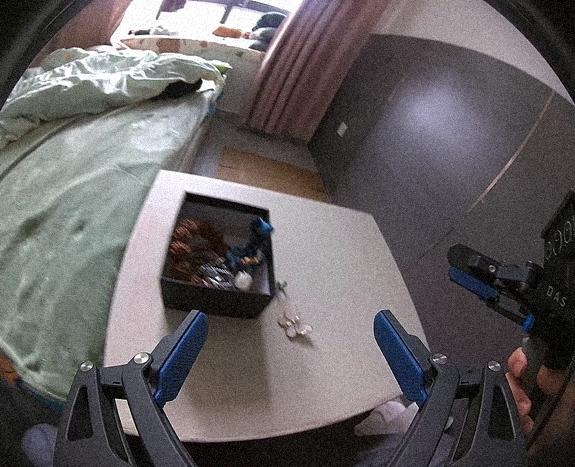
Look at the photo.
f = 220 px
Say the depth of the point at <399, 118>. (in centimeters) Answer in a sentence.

Relative to the camera, the point at <399, 118> sits at a depth of 79.6 centimeters.

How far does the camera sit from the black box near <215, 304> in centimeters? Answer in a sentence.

From the lens, the black box near <215, 304> is about 18.8 centimeters away.

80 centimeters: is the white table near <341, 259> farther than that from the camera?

nope

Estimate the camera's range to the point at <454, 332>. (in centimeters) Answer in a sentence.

The depth of the point at <454, 332> is 49.2 centimeters.

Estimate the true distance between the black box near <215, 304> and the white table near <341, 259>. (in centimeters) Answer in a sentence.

Measured in 3D, the distance from the black box near <215, 304> to the white table near <341, 259> is 21.2 centimeters.

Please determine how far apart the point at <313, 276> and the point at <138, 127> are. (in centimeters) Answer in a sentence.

The segment joining the point at <313, 276> and the point at <138, 127> has a length of 48.7 centimeters.

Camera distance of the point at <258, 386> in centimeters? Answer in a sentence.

The distance between the lens and the point at <258, 386> is 17.8 centimeters.

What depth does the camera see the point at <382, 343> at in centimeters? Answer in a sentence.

The distance from the camera to the point at <382, 343> is 9.4 centimeters.

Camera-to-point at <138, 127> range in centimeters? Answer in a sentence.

Seen from the camera, the point at <138, 127> lies at a depth of 35.4 centimeters.

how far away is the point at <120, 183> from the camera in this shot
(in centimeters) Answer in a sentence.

The point at <120, 183> appears at a camera distance of 25.0 centimeters.

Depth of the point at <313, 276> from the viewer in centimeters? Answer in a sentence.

Relative to the camera, the point at <313, 276> sits at a depth of 29.4 centimeters.

